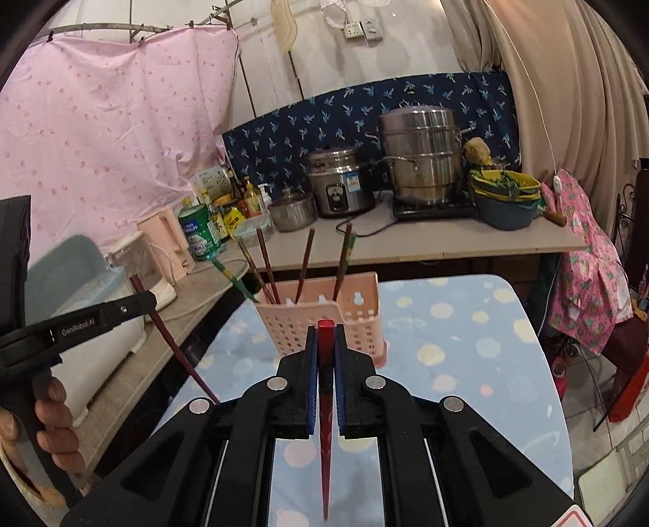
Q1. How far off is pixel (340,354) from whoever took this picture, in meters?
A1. 0.095 metres

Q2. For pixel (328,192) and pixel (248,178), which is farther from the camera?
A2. Pixel (248,178)

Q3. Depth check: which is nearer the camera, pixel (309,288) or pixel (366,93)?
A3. Pixel (309,288)

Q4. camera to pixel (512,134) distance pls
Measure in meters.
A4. 0.698 metres

